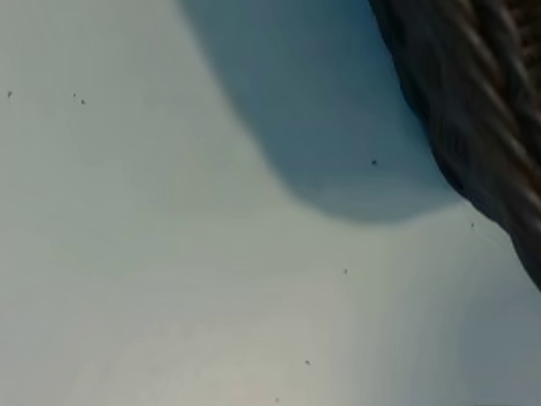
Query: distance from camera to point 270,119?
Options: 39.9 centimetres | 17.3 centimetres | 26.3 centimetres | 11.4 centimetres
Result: 26.3 centimetres
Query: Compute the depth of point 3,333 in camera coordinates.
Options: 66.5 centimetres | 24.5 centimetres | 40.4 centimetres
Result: 24.5 centimetres
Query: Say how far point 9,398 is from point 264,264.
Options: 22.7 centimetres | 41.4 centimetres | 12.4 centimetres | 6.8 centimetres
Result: 6.8 centimetres
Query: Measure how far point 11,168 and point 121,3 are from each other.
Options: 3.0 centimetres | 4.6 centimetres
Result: 4.6 centimetres
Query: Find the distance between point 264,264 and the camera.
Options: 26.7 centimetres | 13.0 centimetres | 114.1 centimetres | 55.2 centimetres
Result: 26.7 centimetres
